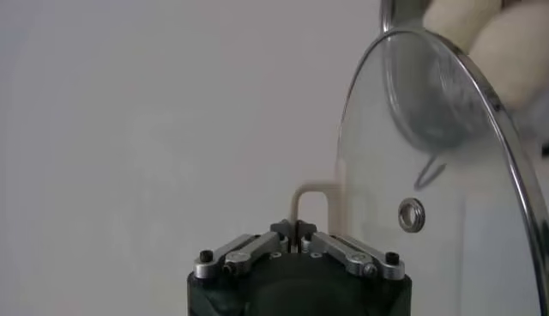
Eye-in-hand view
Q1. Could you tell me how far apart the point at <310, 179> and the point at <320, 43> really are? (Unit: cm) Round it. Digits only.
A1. 25

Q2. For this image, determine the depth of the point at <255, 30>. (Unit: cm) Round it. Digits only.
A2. 50

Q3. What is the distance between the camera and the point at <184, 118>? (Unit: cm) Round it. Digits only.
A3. 52

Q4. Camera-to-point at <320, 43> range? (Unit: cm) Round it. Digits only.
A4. 50

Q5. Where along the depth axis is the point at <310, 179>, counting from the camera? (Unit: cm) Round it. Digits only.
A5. 53

